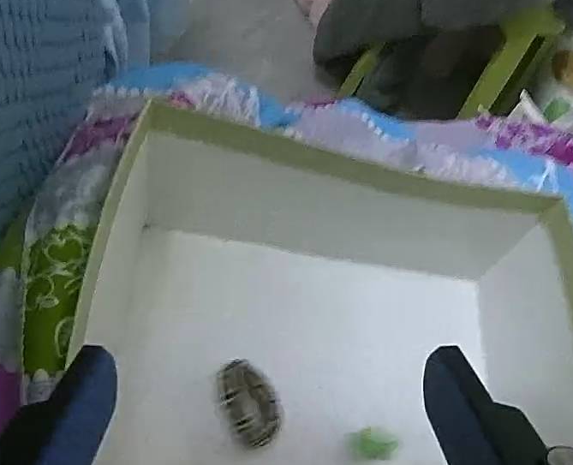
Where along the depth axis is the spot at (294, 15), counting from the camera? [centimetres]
The distance from the camera to the spot at (294, 15) is 119.1 centimetres.
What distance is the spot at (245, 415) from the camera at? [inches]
The spot at (245, 415) lies at roughly 10.3 inches from the camera.
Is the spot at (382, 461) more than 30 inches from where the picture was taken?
No.
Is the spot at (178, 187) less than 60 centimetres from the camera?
Yes.
